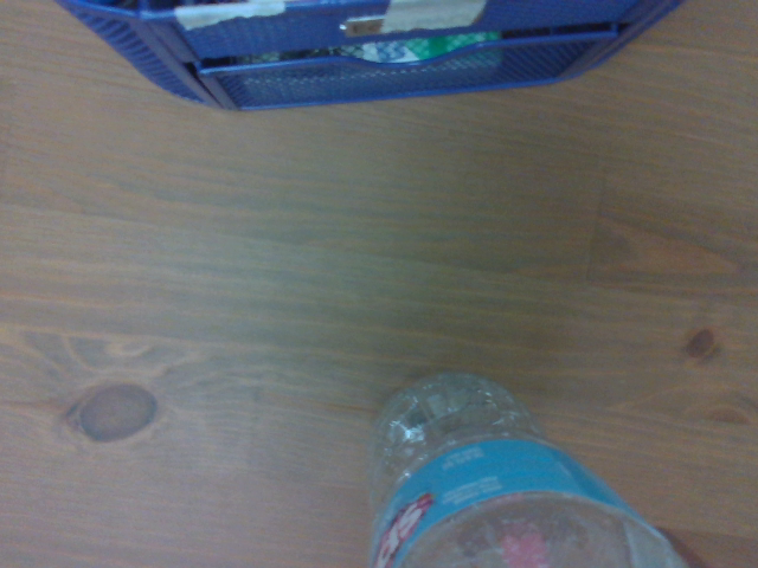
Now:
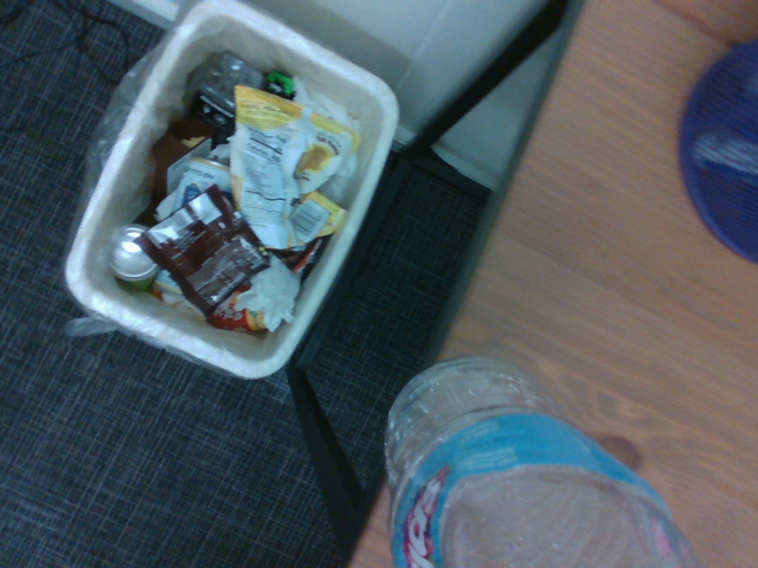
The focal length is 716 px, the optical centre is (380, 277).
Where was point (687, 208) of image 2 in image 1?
[111, 73]
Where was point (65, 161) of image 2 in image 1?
out of view
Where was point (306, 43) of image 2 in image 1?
out of view
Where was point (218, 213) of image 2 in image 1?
out of view
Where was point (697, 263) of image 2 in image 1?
[150, 138]
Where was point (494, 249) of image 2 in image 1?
out of view
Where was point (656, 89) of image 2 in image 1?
out of view
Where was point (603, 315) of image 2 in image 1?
[47, 243]
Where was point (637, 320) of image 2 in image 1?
[95, 234]
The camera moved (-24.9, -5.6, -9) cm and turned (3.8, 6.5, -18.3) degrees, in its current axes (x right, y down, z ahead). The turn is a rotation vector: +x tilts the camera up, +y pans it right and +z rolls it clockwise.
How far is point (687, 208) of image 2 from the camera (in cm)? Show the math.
In image 1: (111, 73)
Lens distortion: small
Without the rotation = (111, 73) rotated by (-3.8, -6.5, 18.3) degrees = (96, 27)
Parallax in x = 96 - 687 = -591 px
Pixels from centre = 96 - 380 = -284 px
Depth = (focal length * move right - pixels from centre * move ahead) / parallax = (716 * (-24.9) - (-284) * (-9)) / (-591) = (-17828.4 - 2556) / (-591) = -20384.4 / (-591) = 34.5 cm
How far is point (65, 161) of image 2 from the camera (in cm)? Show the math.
In image 1: out of view, so can't triangulate
Estimated depth ≈ 100.3 cm
